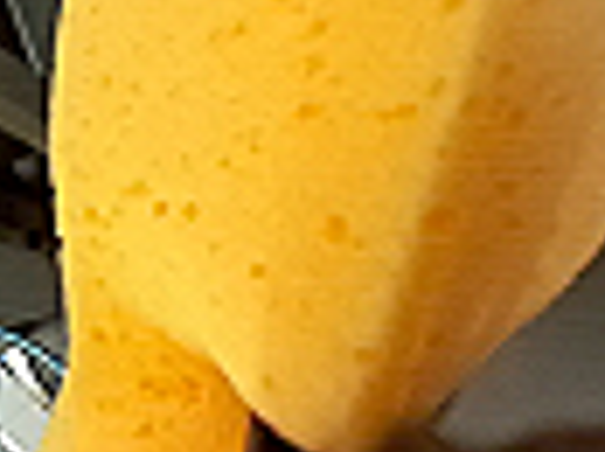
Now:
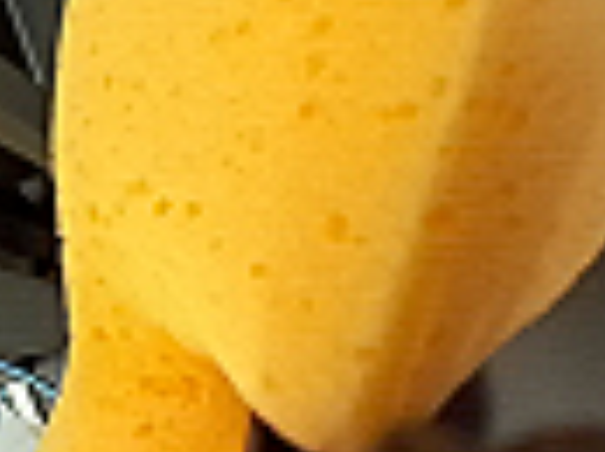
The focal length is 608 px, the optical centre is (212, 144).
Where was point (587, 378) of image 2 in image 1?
[544, 340]
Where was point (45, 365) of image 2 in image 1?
[40, 330]
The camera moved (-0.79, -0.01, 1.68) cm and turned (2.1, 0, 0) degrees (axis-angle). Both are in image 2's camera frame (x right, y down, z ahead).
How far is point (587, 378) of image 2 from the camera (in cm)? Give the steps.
In image 1: (544, 340)
Lens distortion: small
Without the rotation = (544, 340) rotated by (-2.1, 0, 0) degrees = (548, 365)
Parallax in x = 548 − 587 = -39 px
Pixels from centre = 548 − 212 = 336 px
Depth = (focal length × move right − pixels from centre × move ahead) ÷ parallax = (608 × (-0.79) − 336 × 1.68) ÷ (-39) = (-480.32 − 564.48) ÷ (-39) = -1044.8 ÷ (-39) = 26.8 cm
